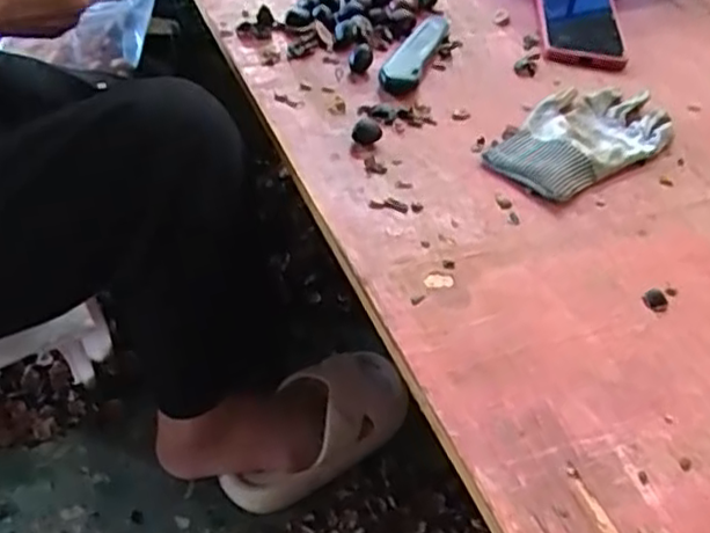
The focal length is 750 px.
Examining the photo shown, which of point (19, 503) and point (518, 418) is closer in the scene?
point (518, 418)

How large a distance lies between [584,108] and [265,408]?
43.9 cm

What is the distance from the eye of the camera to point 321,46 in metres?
0.681

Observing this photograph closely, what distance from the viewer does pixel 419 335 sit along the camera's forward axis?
0.446m

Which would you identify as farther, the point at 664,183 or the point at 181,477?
the point at 181,477

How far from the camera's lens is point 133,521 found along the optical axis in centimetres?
76.7

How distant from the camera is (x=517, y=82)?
68.4 cm

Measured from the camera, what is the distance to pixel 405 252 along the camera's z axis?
0.498 m

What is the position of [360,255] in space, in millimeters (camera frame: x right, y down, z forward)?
(4, -7, 486)

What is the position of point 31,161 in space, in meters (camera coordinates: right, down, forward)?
(-0.233, -0.076, 0.528)

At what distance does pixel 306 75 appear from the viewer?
0.651m

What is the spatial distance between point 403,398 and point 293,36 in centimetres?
43.0

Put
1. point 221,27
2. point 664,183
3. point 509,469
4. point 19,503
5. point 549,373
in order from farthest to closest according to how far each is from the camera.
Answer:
point 19,503, point 221,27, point 664,183, point 549,373, point 509,469

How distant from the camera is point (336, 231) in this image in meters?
0.503

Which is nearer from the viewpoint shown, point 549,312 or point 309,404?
point 549,312

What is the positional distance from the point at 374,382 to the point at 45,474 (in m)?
0.375

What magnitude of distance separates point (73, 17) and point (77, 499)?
1.600 feet

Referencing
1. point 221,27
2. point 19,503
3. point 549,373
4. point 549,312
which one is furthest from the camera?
point 19,503

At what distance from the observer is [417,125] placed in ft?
2.014

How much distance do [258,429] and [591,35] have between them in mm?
528

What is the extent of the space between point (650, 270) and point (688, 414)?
120 millimetres

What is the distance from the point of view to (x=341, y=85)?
0.655 m

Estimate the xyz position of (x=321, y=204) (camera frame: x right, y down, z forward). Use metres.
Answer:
(-0.024, -0.044, 0.527)
